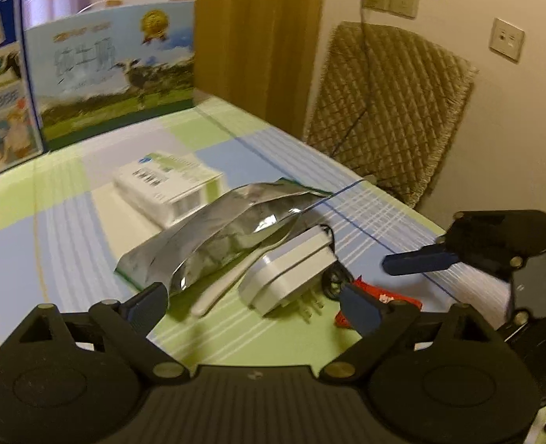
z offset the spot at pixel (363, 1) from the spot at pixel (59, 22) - 39.5 cm.
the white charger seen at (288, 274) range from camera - 19.4 cm.
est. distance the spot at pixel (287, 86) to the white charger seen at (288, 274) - 80.6 cm.
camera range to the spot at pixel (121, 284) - 21.9 cm.
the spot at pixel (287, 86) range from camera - 85.6 cm.
